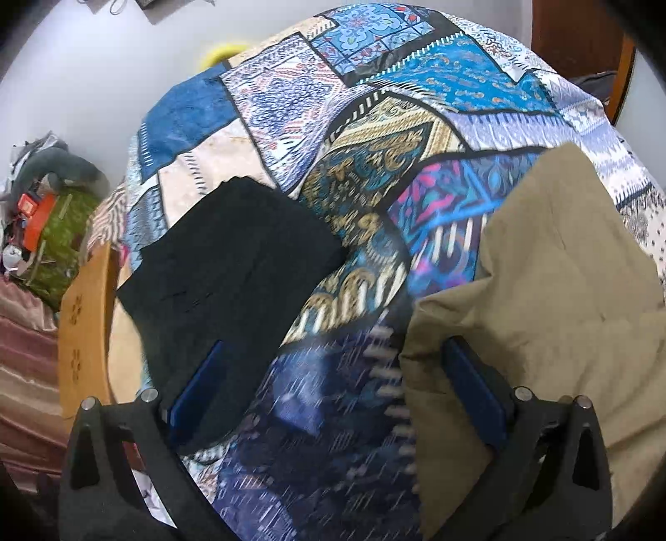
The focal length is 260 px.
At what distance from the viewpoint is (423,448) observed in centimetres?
7.7

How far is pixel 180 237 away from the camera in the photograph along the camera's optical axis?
27.3 cm

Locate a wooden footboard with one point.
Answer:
[83, 333]

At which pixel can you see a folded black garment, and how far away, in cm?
(233, 266), 23.3 cm

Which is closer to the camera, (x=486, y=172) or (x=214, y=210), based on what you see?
(x=486, y=172)

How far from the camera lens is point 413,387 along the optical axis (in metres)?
0.092

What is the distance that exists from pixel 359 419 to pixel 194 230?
0.902ft

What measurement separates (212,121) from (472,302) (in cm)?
41.9

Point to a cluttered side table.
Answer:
(38,217)

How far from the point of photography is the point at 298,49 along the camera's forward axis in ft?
1.053

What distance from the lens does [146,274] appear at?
25.8 cm

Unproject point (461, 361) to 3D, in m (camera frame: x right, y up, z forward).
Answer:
(0.047, -0.035, 0.082)

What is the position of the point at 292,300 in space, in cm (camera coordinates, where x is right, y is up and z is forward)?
(-2.8, -2.1, 16.9)

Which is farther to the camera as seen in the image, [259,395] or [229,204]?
[229,204]

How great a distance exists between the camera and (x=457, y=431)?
7.4 cm

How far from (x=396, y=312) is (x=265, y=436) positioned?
10.0 cm

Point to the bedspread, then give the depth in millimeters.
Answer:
[354, 175], 171 millimeters

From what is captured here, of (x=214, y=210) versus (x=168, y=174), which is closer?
(x=214, y=210)

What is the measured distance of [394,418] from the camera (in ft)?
0.295

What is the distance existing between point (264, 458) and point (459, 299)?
130 mm

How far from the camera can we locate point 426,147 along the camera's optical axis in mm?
125
